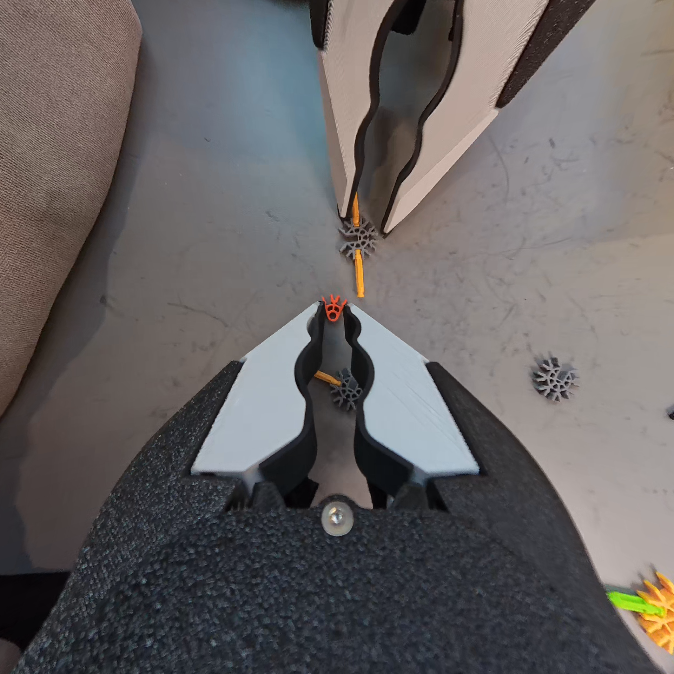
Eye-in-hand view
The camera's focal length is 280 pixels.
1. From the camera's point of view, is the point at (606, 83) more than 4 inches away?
yes
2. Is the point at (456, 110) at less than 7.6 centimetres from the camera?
no
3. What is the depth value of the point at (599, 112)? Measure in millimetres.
Depth: 154 millimetres.
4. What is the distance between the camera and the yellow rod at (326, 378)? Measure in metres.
0.151 metres from the camera.
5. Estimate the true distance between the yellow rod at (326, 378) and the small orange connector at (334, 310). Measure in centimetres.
About 3.6 centimetres, straight-line.
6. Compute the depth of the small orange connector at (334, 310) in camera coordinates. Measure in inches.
About 6.0 inches.
